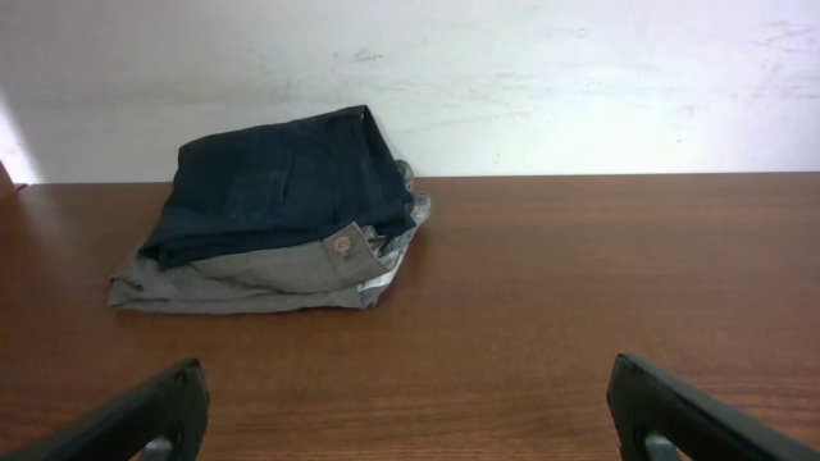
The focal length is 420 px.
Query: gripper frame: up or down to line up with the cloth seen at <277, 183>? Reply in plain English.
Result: It's down.
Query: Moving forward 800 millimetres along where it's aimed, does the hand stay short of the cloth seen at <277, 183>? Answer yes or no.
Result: no
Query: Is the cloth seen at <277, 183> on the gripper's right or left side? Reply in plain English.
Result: Pretty sure it's left.
